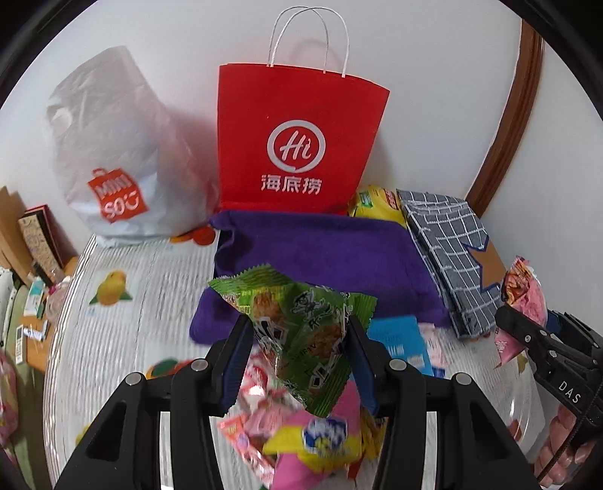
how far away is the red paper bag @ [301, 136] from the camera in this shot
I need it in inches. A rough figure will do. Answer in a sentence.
It's 12 in away.
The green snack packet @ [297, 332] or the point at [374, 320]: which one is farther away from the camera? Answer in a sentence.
I'd go with the point at [374, 320].
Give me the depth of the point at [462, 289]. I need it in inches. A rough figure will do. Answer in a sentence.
I'd estimate 13 in.
